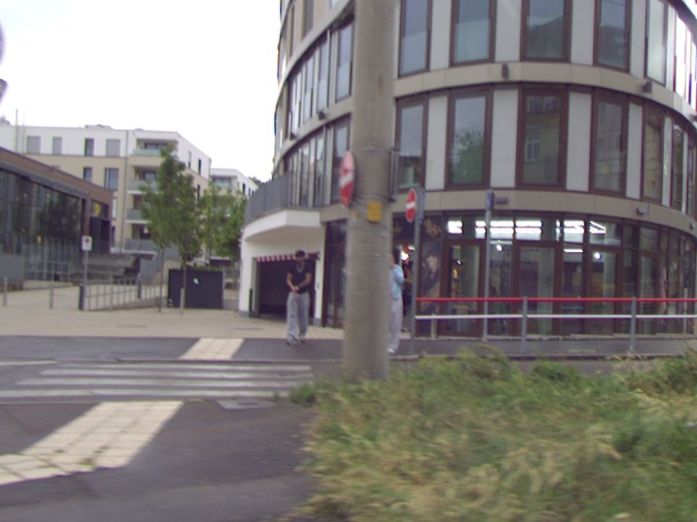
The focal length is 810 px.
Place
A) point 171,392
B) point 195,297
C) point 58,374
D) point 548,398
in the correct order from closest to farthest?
point 548,398
point 171,392
point 58,374
point 195,297

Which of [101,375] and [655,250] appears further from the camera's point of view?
[655,250]

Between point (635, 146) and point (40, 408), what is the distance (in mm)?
15337

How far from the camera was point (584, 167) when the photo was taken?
733 inches

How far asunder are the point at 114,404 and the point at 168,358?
510 centimetres

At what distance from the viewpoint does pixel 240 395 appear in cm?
1014

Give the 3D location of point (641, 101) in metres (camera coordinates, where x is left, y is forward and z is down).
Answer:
(-7.08, 19.41, -3.69)

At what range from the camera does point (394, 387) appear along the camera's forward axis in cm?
782

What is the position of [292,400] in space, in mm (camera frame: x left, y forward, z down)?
(629, 9140, 1525)

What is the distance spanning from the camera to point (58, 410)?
8.59 meters

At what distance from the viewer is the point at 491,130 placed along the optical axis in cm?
1875

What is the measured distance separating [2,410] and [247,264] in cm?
2190

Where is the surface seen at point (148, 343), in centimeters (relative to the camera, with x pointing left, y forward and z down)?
(405, 1638, 161)

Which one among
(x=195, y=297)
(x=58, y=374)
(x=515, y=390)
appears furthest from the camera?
(x=195, y=297)

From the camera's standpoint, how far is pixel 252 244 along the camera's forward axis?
30.3 metres

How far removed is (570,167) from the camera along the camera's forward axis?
1853 centimetres

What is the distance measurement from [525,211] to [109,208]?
176 ft

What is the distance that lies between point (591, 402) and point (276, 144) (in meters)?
27.9

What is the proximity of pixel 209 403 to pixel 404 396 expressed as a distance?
277 cm

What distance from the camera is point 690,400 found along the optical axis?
7903 mm

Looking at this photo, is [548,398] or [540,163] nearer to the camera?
[548,398]

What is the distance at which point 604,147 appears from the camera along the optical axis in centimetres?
2300

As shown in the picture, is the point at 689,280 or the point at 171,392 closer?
the point at 171,392
